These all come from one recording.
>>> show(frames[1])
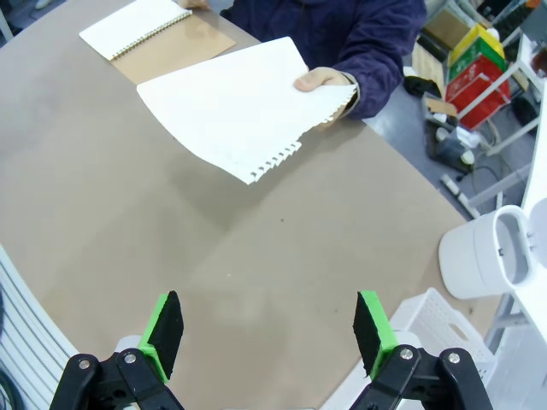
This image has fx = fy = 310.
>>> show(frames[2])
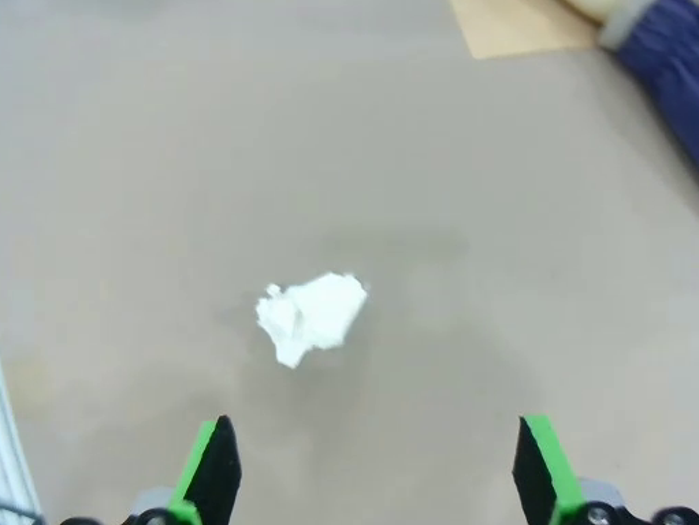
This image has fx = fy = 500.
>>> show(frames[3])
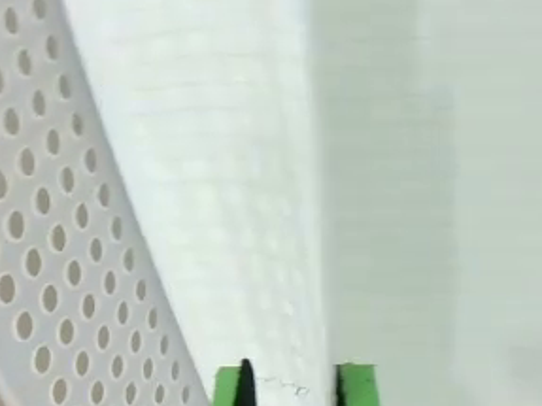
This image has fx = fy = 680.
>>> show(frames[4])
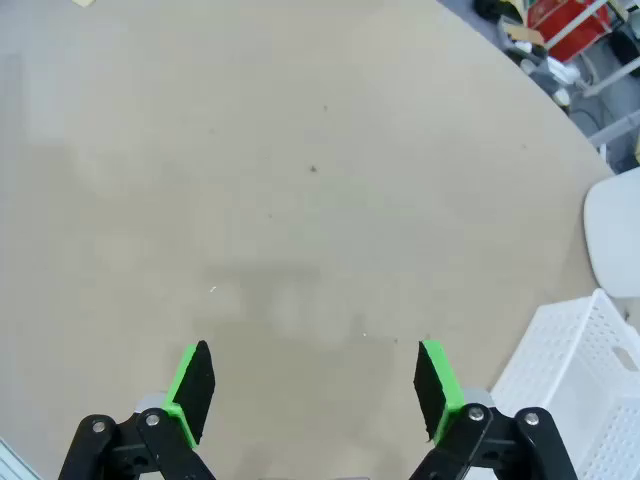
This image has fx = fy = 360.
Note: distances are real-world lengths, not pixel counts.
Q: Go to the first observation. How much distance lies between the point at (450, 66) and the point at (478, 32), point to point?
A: 0.39 metres
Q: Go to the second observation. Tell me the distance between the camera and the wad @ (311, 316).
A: 0.27 metres
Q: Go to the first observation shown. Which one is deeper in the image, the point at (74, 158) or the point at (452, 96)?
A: The point at (452, 96)
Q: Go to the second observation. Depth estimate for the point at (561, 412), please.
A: 0.27 metres
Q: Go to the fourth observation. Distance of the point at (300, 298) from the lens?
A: 0.25 metres
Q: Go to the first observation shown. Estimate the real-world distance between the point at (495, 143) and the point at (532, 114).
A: 0.80 metres
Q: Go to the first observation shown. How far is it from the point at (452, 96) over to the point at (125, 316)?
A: 2.20 metres
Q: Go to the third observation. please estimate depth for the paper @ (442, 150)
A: 0.18 metres
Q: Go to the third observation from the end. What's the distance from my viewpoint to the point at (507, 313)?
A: 0.27 metres
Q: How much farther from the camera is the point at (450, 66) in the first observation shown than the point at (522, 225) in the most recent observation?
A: 1.68 metres
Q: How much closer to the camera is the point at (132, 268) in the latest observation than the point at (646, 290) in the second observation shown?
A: 0.04 metres
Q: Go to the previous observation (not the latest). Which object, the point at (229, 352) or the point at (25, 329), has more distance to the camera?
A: The point at (229, 352)
